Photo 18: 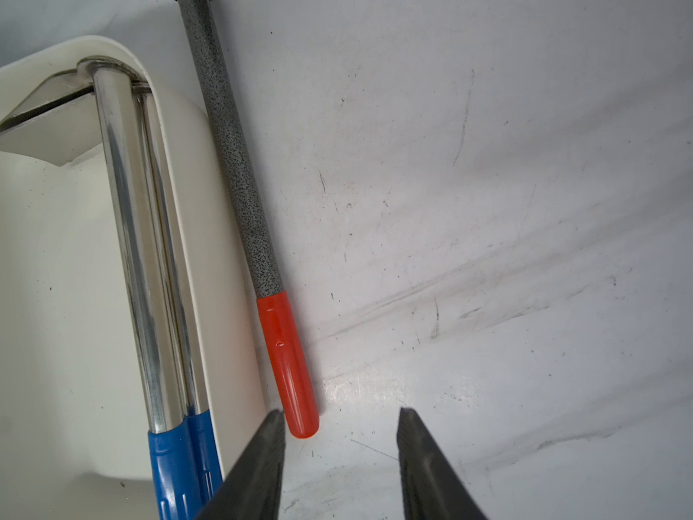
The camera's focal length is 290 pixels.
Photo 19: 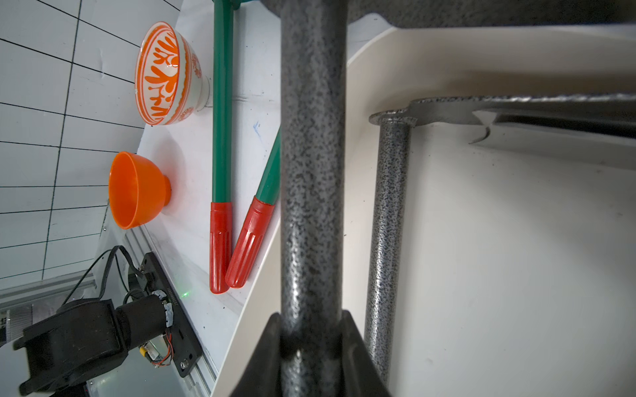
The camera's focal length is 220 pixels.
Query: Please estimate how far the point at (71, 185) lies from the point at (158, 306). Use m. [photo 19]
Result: 0.304 metres
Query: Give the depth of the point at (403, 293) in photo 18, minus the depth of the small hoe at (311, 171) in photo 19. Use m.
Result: 0.159 metres
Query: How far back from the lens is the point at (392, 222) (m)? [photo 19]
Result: 0.163 metres
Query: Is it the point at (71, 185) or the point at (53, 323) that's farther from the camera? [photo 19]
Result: The point at (71, 185)
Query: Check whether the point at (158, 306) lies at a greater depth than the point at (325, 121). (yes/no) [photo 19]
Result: Yes
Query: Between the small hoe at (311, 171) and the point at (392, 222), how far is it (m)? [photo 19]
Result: 0.114 metres
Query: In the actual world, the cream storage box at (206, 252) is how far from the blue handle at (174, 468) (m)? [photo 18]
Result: 0.144 metres
